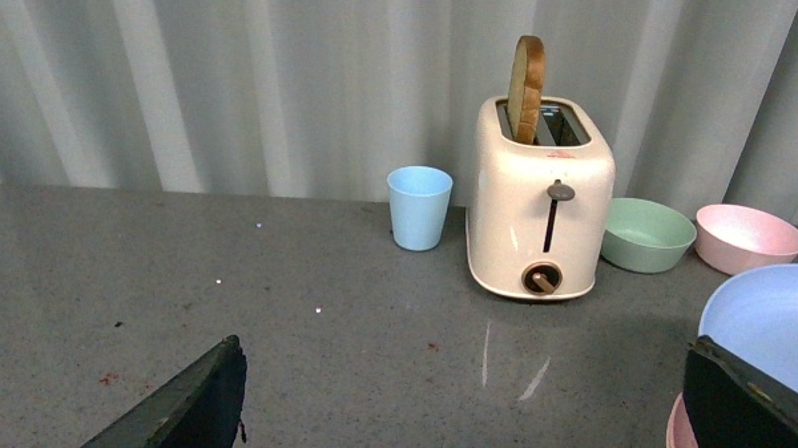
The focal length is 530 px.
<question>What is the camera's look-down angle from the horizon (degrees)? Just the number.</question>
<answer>30</answer>
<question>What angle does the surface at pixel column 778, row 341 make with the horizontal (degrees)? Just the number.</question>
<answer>31</answer>
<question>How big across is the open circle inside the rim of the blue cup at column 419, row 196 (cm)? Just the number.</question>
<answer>7.4</answer>
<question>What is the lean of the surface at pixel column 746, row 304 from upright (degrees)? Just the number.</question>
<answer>27</answer>
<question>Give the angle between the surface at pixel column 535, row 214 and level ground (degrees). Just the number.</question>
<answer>89</answer>
